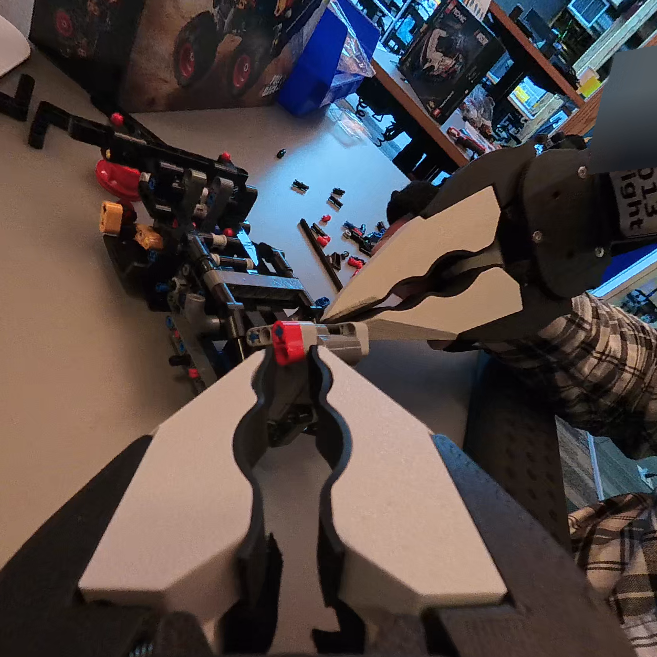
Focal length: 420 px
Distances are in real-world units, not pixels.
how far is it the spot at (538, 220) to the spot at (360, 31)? 581 millimeters
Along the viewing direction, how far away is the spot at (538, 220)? 225 millimeters
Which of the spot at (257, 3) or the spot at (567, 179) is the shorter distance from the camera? the spot at (567, 179)
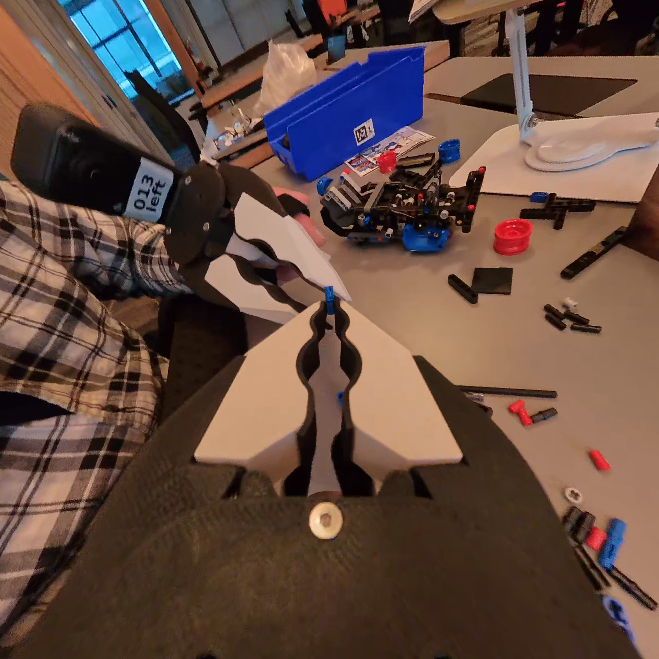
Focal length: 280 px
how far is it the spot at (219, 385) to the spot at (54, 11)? 6608 millimeters
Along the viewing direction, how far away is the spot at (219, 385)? 82 millimeters
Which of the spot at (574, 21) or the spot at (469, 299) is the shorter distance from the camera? the spot at (469, 299)
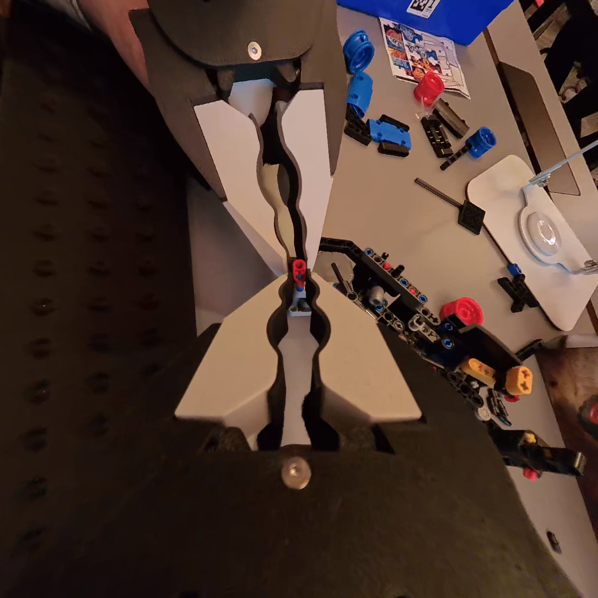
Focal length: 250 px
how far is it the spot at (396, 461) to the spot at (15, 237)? 204 millimeters
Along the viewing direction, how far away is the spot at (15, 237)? 136 millimeters
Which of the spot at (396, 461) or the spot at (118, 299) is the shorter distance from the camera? the spot at (396, 461)
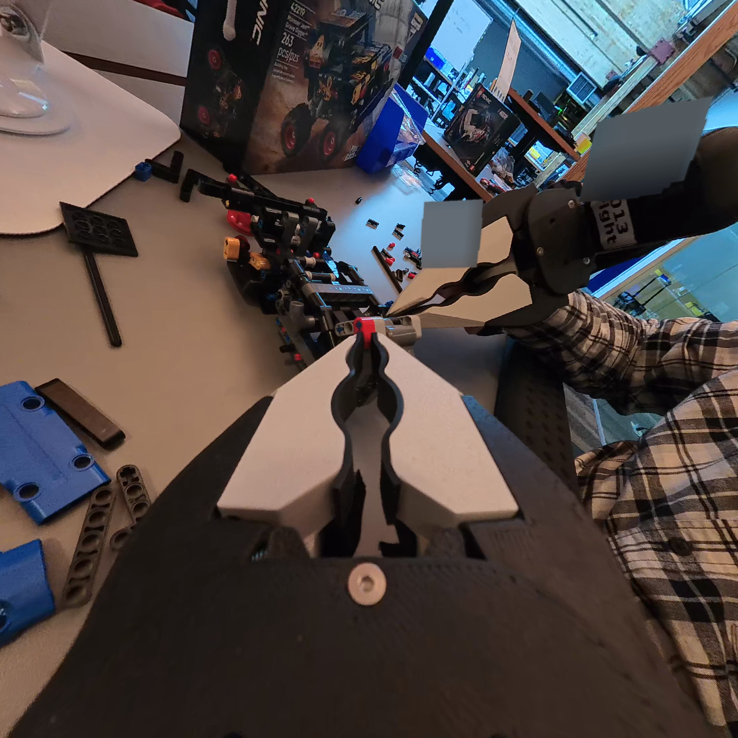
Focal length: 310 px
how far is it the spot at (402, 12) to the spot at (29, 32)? 333 millimeters
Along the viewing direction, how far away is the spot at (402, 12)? 333 millimeters
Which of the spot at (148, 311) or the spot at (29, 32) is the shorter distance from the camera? the spot at (148, 311)
